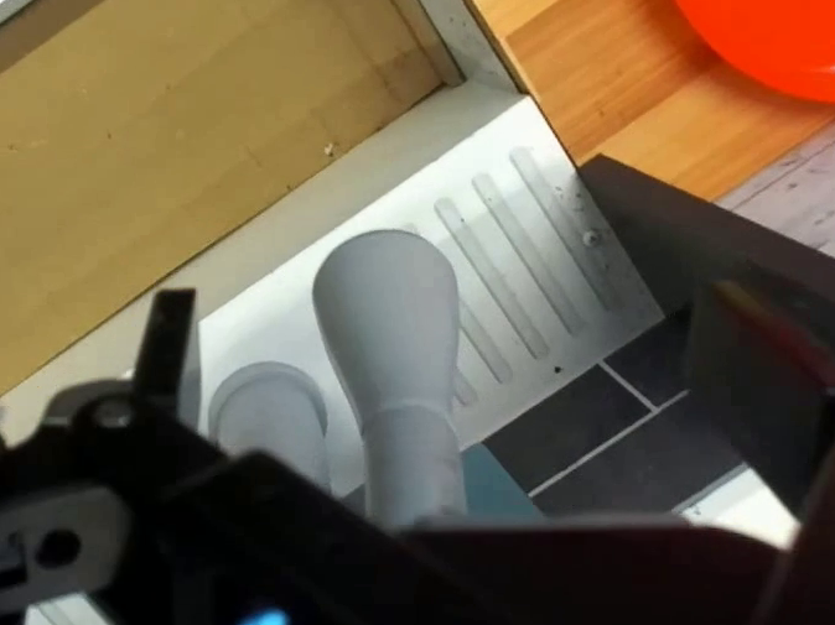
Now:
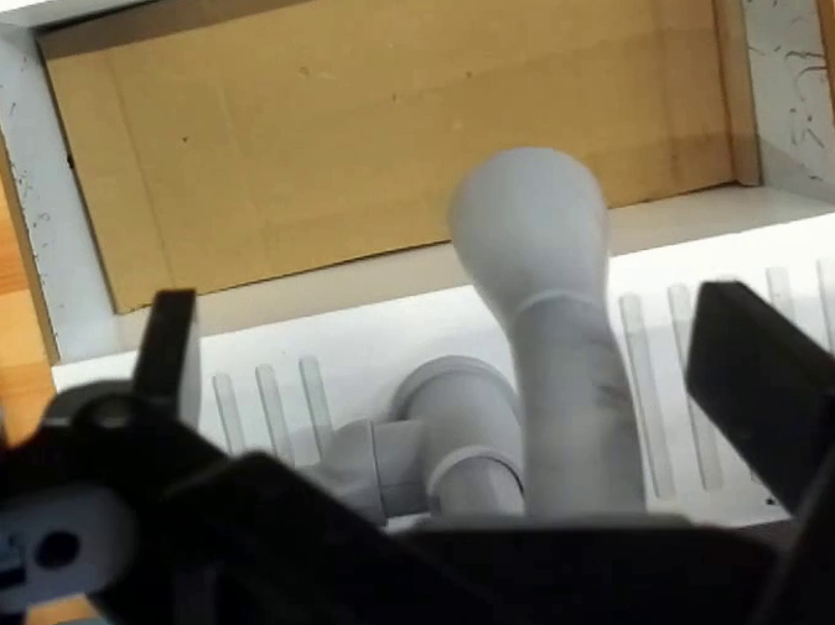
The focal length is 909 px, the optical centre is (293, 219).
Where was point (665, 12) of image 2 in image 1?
out of view
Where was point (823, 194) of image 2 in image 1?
[503, 86]
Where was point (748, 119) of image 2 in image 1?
[429, 27]
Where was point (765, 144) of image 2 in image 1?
[449, 45]
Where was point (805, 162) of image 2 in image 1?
[479, 60]
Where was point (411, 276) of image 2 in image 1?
hidden
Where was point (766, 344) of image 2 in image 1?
on the gripper
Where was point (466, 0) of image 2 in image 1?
[133, 21]
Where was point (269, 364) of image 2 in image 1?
hidden
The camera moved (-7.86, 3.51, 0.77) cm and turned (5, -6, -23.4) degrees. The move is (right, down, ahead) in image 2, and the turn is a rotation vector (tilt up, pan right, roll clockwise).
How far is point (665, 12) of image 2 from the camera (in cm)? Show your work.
Match in image 1: out of view, so can't triangulate
Depth: about 42.9 cm
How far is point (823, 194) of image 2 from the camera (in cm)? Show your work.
Match in image 1: (503, 86)
Lens distortion: small
Corrected for the turn = (503, 86) rotated by (-5, 6, 23.4) degrees = (623, 277)
Parallax in x = 623 - 823 = -200 px
Pixels from centre = 623 - 293 = 330 px
Depth = (focal length * move right - pixels from centre * move ahead) / parallax = (909 * (-7.86) - 330 * 0.77) / (-200) = (-7144.74 - 254.1) / (-200) = -7398.84 / (-200) = 37.0 cm
